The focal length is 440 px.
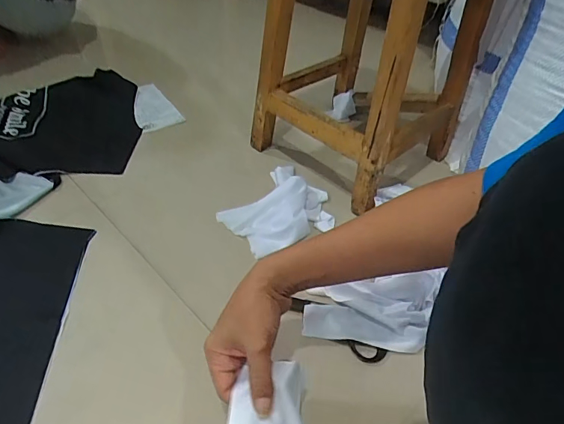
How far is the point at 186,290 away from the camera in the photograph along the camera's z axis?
0.655m

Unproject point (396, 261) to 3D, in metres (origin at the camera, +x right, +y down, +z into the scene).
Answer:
(0.116, 0.051, 0.447)

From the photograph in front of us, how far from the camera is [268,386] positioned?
0.426 m

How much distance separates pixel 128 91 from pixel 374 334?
2.504ft

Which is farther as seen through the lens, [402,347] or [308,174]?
[308,174]

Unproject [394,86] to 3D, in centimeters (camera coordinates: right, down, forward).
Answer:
(15.5, -17.3, 60.4)

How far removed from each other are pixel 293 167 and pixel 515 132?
43.0 centimetres

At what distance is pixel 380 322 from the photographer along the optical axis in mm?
615

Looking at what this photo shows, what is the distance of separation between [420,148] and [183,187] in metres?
0.493

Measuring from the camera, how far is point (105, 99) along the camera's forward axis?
0.990 m

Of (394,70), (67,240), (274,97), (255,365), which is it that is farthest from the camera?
(274,97)

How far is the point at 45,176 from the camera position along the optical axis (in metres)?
0.781

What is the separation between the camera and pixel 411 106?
0.909 metres

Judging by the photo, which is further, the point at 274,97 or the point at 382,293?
the point at 274,97

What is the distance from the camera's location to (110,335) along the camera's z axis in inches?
22.82

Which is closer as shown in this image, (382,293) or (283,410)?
(283,410)

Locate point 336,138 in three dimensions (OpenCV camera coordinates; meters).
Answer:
(0.095, -0.127, 0.756)

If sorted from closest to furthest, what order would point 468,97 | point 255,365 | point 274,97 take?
point 255,365 < point 274,97 < point 468,97

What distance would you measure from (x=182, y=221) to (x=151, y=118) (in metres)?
0.313

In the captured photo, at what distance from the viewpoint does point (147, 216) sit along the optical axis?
762 millimetres

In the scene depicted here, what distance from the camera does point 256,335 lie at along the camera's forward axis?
0.429 m

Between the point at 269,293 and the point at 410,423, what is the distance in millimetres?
262

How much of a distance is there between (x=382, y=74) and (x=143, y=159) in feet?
1.515
